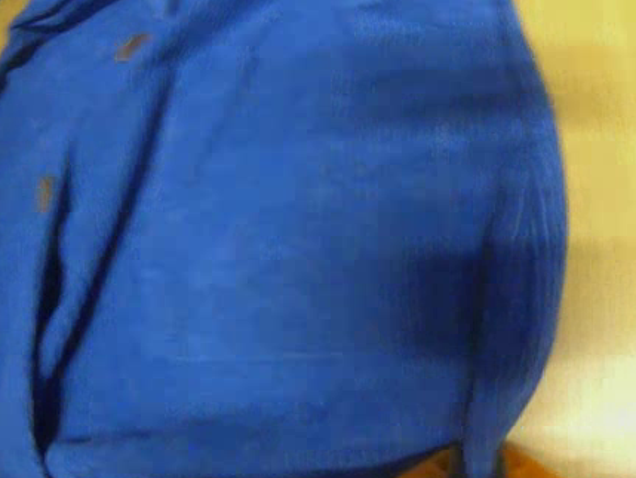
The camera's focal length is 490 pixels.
| the garment at pixel <236, 213> z distance from camera | 0.178 meters |
| nearer to lens (the spot at <593, 15> / the spot at <562, 386>) | the spot at <562, 386> |
| estimated depth of the spot at <414, 264> | 0.147 meters |
| depth reading for the spot at <377, 462> | 0.129 meters |
